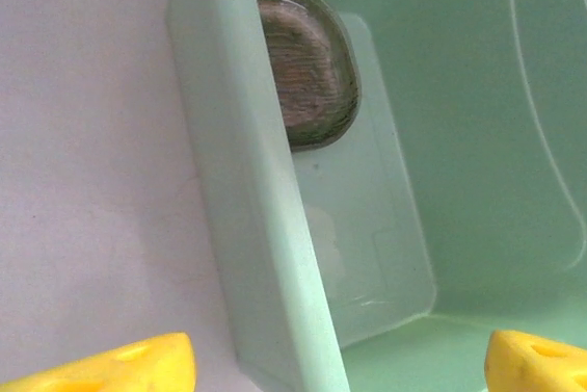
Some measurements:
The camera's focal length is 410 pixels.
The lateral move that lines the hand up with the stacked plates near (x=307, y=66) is 2.7 centimeters left.
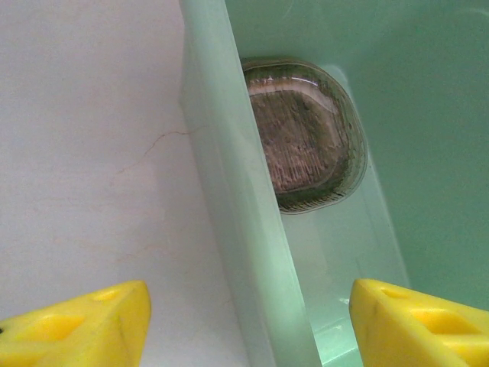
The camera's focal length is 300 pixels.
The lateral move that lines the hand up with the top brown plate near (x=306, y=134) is 5.8 centimeters right.
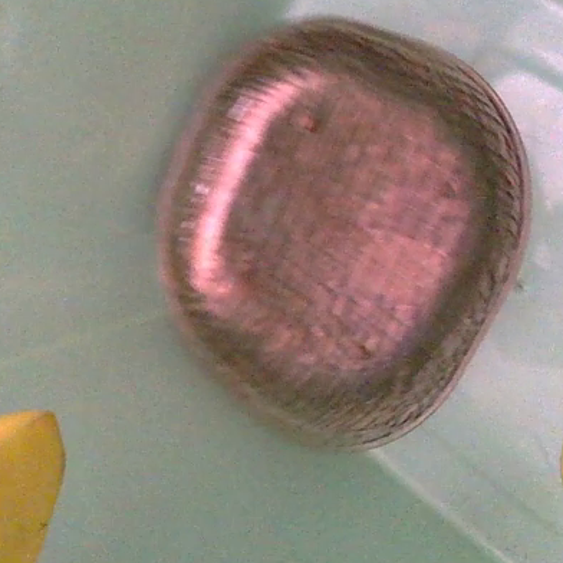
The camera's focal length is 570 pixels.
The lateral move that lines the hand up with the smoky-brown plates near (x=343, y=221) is 1.3 centimeters right.
